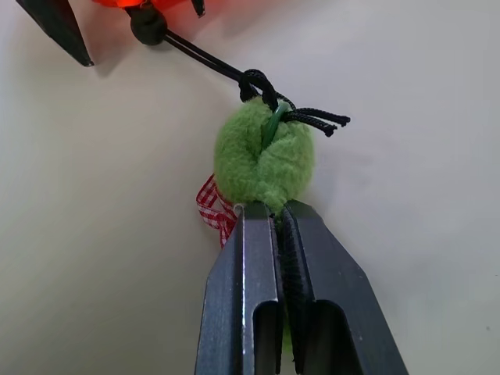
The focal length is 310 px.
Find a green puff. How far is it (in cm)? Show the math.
Pixel: (271, 176)
Endpoints: (219, 134), (305, 185)
Span in the image = sqrt((305 - 219)**2 + (185 - 134)**2) = 100 px
Actual span ~ 3.3 cm
Depth = focal length * actual span / span in the image = 310 * 3.3 / 100 = 10.2 cm
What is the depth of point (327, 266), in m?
0.07
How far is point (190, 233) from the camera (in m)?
0.11
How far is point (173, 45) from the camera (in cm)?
14.7
